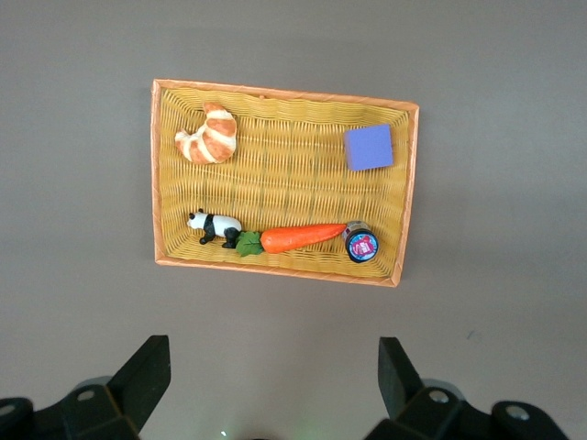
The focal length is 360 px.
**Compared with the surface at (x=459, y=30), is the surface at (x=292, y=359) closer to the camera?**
Nope

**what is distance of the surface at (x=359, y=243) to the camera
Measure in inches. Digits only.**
20.8

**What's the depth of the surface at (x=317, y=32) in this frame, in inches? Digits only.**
22.0

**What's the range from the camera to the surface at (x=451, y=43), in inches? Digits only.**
22.0

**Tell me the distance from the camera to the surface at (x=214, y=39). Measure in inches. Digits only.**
22.3

